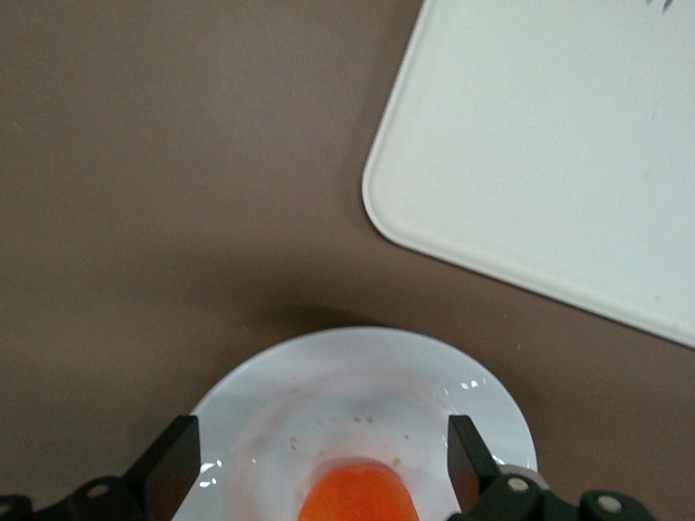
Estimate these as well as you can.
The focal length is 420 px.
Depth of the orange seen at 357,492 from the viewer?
Approximately 24.4 centimetres.
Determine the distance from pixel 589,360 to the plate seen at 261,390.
Approximately 22.3 centimetres.
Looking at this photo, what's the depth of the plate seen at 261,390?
Approximately 25.4 centimetres.
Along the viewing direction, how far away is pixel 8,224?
Approximately 23.2 centimetres.
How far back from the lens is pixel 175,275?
Approximately 24.7 centimetres.
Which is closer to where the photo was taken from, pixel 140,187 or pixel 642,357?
Pixel 140,187.
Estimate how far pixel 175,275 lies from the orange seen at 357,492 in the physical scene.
Approximately 16.6 centimetres.
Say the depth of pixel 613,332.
Approximately 28.8 centimetres.
